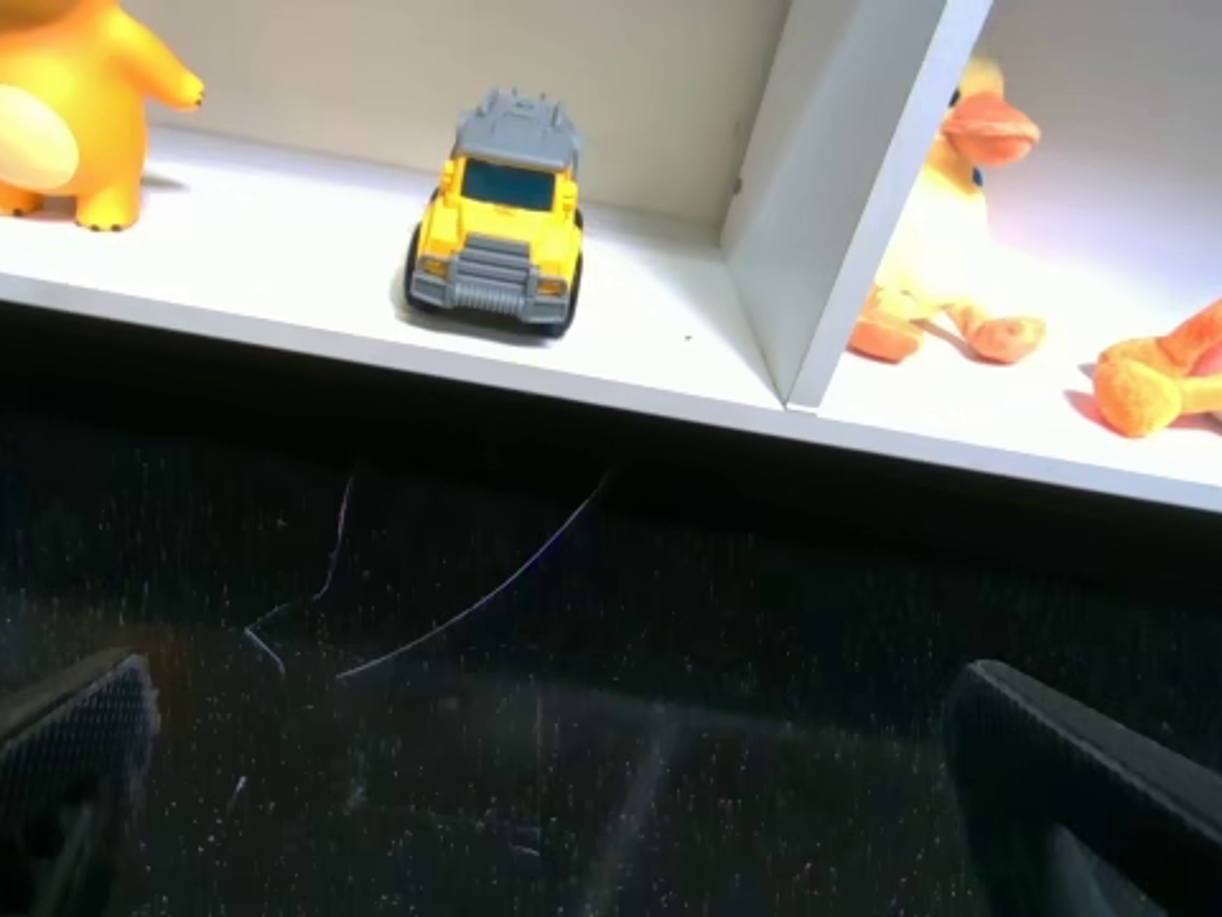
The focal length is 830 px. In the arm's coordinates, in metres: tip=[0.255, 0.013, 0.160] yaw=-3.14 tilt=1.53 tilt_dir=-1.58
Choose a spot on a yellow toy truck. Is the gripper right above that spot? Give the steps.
Yellow toy truck: at (497, 250)
Where the gripper would land: below the picture
Gap right in the picture ≈ -0.015 m
Gap up in the picture ≈ 0.215 m
Picture right, in the arm's axes = (cos(yaw), sin(yaw)) = (cos(-3.14), sin(-3.14)) = (-1.000, -0.002)
Picture up, in the arm's axes = (-sin(yaw), cos(yaw)) = (0.002, -1.000)
Move = gap right × picture right + gap up × picture up = -0.015 × (-1.000, -0.002) + 0.215 × (0.002, -1.000) = (0.015, -0.215) m
Goal = tip + move = (0.255, 0.013) + (0.015, -0.215) = (0.270, -0.202) m
Distance to move = √(0.015² + (-0.215)²) = 0.216 m
Lined up (within 0.02 m)? 0.216 ≥ 0.02, so no
